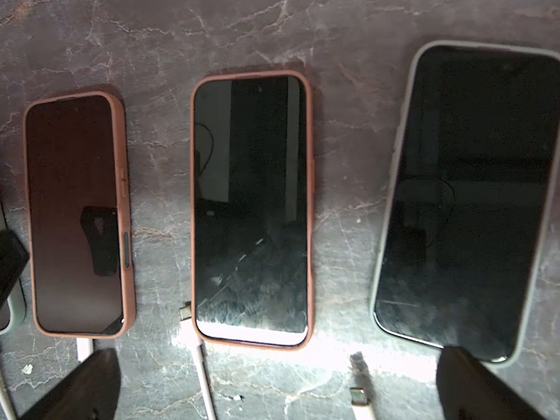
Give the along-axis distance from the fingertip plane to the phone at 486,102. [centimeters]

11.2 centimeters

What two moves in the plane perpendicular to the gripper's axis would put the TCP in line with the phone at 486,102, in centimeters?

10.9 centimeters right, 4.1 centimeters up

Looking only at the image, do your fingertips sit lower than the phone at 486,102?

yes

